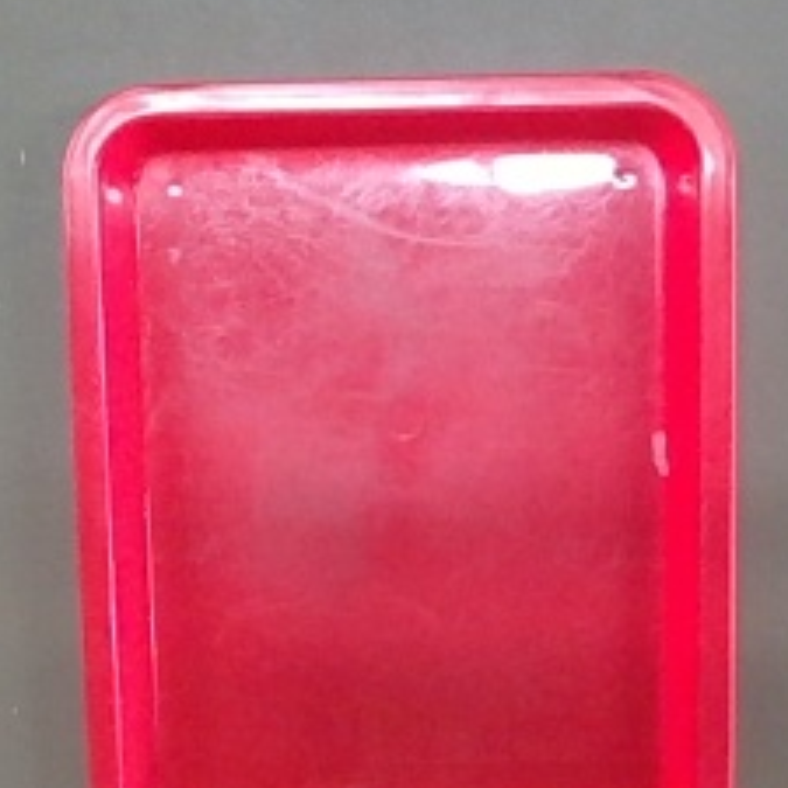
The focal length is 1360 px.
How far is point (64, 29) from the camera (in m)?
0.564
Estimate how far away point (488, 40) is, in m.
0.558
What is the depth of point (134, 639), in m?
0.572
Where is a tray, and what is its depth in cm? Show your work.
Pixel: (401, 330)
Edges: (78, 483), (733, 483)
Size in pixels = 733 - 78 = 655 px
Actual size ≈ 26.6 cm
Distance = focal length * actual size / size in pixels = 1360 * 26.6 / 655 = 55.2 cm
